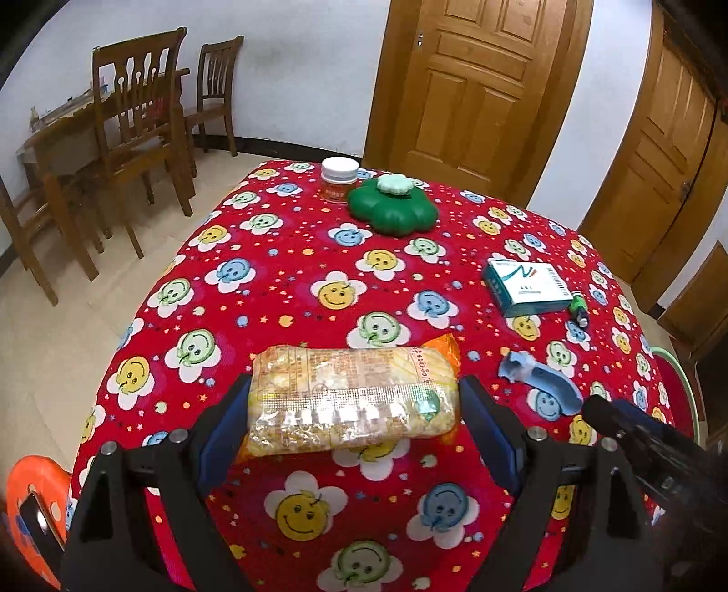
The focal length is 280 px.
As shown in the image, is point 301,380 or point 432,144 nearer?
point 301,380

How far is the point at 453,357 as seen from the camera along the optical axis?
12.1 centimetres

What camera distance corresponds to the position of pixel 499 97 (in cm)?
110.0

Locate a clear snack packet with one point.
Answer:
[351, 396]

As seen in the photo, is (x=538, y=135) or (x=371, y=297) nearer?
(x=371, y=297)

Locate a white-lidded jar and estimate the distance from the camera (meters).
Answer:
[338, 179], 0.274 meters

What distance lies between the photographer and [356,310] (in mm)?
197

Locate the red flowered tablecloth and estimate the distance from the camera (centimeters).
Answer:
(296, 255), 22.7 centimeters

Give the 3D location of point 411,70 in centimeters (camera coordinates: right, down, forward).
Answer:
(28.6, -131.7, 118.1)

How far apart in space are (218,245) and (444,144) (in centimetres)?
163.4

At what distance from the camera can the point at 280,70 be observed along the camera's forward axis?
1209 millimetres

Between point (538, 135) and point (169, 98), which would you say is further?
point (538, 135)

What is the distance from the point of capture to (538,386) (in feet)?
0.548

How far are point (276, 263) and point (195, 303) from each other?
0.238ft

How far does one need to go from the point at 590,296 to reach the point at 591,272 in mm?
72

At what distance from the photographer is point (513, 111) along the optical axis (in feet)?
3.676

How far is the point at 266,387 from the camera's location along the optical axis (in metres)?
0.098

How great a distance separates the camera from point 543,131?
3.248 ft

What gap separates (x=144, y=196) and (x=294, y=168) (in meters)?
1.635

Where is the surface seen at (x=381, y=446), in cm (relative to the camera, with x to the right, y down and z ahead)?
(1.1, 7.9, 13.7)
